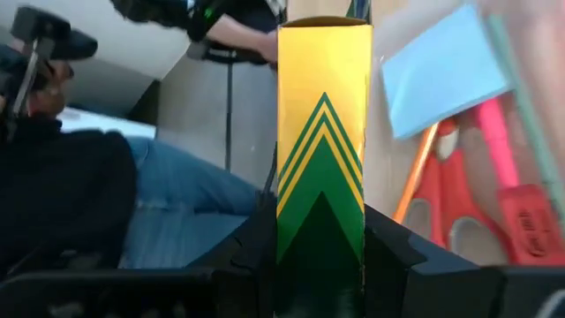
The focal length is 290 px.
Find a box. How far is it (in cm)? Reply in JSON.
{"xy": [324, 42], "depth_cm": 7.4}
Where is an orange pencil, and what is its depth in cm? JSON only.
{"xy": [428, 137], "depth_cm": 20.7}
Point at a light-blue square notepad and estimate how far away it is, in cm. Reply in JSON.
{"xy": [442, 74], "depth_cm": 19.4}
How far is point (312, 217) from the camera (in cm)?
7.6
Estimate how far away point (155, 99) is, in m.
3.56
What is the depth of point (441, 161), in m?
0.21
